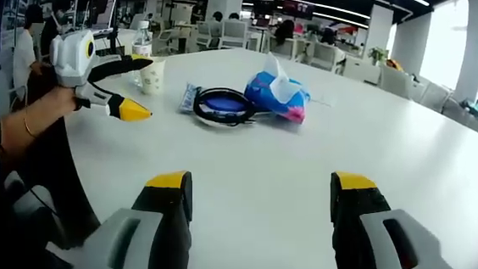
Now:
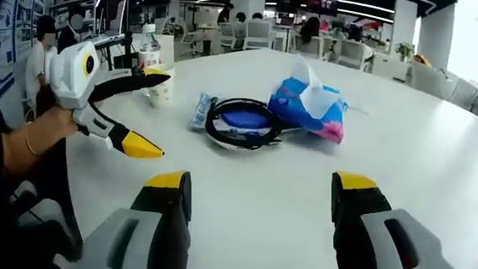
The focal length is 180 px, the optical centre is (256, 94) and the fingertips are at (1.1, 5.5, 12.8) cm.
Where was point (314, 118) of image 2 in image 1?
[281, 103]
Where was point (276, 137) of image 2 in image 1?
[250, 118]
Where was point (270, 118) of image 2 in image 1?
[246, 104]
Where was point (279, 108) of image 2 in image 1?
[253, 95]
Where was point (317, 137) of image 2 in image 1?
[284, 120]
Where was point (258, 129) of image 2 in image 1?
[236, 112]
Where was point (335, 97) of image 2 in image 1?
[298, 87]
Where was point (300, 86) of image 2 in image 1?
[270, 78]
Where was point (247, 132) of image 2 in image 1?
[227, 114]
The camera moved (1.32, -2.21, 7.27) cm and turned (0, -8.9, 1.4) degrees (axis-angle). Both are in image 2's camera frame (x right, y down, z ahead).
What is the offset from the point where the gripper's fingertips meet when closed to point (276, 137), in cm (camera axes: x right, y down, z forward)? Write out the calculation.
In image 1: (250, 118)
Lens distortion: small
Without the rotation = (250, 118) rotated by (0, 8.9, -1.4) degrees = (279, 118)
Parallax in y = 118 - 137 = -19 px
Pixels from centre = 118 - 94 = 24 px
Depth = (focal length * move down - pixels from centre * move ahead) / parallax = (180 * (-2.21) - 24 * 7.27) / (-19) = (-397.8 - 174.48) / (-19) = -572.28 / (-19) = 30.1 cm
Right of the camera: about 3.4 cm
Down from the camera: about 7.4 cm
Offset = (right, down, depth) - fingertips = (3.4, 7.4, 30.1) - (1.1, 5.5, 12.8) = (2.3, 1.9, 17.3) cm
Between the fingers? no
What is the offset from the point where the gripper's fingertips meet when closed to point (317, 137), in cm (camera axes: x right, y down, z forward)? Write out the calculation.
In image 1: (284, 120)
Lens distortion: too large to triangulate
Estimated depth: about 31.1 cm
Right of the camera: about 11.2 cm
Down from the camera: about 8.0 cm
Offset = (right, down, depth) - fingertips = (11.2, 8.0, 31.1) - (1.1, 5.5, 12.8) = (10.1, 2.5, 18.3) cm
Between the fingers? no
